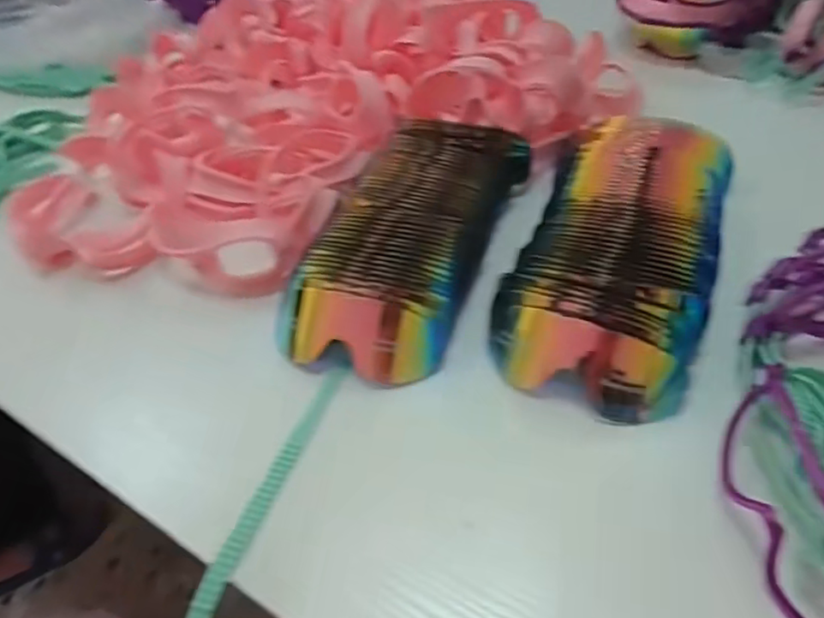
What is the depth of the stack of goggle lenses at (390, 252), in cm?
47.3
